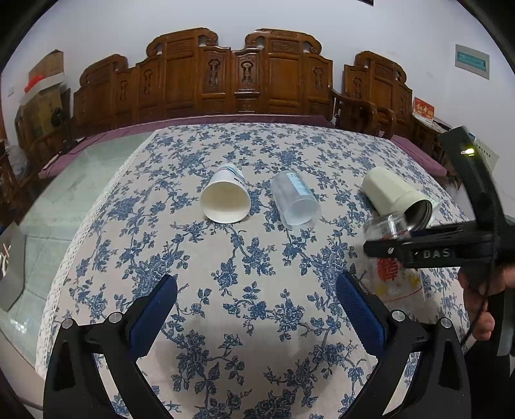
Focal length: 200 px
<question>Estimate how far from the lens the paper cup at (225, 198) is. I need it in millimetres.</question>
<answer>268 millimetres</answer>
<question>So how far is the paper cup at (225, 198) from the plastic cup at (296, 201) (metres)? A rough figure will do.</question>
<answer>0.10 metres</answer>
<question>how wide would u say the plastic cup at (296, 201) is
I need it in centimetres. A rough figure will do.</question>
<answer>5 centimetres</answer>
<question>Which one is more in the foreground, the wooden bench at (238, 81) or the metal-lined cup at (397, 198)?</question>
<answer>The metal-lined cup</answer>
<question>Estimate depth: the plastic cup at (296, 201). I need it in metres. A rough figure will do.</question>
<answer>0.26 metres</answer>
